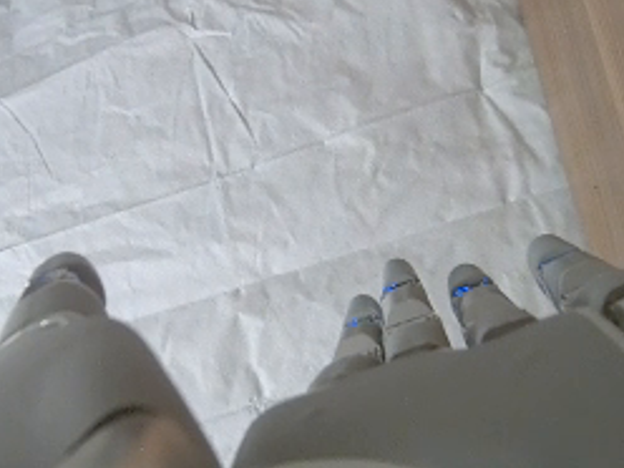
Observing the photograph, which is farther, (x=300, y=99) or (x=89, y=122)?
(x=89, y=122)

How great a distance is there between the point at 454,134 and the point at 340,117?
0.385 feet

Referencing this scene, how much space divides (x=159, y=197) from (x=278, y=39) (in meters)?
0.22

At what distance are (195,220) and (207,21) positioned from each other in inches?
8.86

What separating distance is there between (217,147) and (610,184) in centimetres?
38.7

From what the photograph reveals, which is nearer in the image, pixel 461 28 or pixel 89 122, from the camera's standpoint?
pixel 461 28

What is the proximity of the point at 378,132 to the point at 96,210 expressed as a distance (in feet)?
1.12

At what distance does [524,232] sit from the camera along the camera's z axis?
545mm

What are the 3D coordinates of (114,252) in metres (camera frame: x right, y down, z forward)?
(-0.233, 0.019, 0.637)

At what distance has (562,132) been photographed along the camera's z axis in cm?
52.2

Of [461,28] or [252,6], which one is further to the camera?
[252,6]

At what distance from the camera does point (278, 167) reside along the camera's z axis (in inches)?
23.91

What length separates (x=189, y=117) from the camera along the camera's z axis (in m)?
0.64

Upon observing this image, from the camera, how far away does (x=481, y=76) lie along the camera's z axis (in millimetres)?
576

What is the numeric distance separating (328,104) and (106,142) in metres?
0.28

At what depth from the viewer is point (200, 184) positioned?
626 millimetres

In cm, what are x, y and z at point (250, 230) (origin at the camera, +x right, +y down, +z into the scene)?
(-7.0, -0.5, 60.3)

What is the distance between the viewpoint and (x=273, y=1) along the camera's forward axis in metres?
0.64

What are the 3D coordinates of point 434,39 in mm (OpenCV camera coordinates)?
(125, -189, 589)

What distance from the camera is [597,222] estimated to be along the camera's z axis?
0.48 meters

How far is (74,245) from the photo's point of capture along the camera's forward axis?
65.0cm
